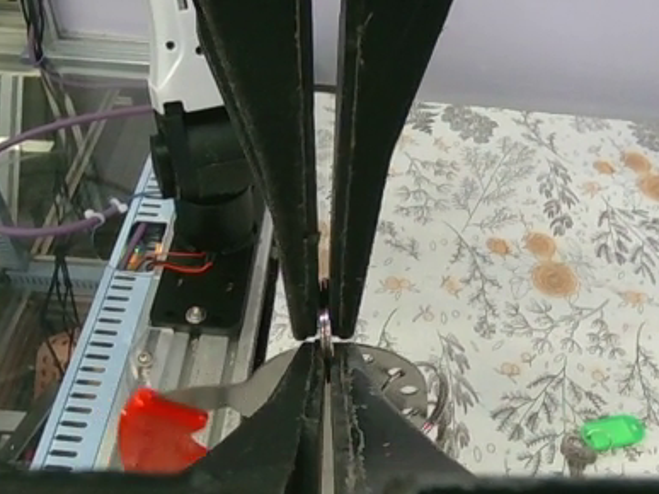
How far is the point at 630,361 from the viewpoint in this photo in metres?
0.509

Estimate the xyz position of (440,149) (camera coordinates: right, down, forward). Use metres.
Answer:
(0.112, -0.098, 0.677)

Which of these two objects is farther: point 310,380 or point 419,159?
point 419,159

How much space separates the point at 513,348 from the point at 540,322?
0.037 meters

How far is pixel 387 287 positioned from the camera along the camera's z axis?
548 mm

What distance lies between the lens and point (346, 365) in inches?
5.02

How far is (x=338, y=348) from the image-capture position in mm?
139

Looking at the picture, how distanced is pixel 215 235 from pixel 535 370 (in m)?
0.269

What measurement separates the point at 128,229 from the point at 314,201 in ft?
1.609

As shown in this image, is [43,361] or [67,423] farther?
[43,361]

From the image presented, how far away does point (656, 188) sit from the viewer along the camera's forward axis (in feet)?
2.148

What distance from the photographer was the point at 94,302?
519mm

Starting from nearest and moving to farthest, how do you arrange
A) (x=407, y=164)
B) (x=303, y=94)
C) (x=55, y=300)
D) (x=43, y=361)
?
1. (x=303, y=94)
2. (x=43, y=361)
3. (x=55, y=300)
4. (x=407, y=164)

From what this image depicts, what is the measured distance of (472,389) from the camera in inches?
19.06

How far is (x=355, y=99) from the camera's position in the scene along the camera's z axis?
4.22 inches

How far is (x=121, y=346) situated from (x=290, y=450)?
17.17 inches

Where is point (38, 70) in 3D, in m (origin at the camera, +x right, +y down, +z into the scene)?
(-0.321, -0.194, 0.742)

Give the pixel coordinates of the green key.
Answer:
[613, 435]
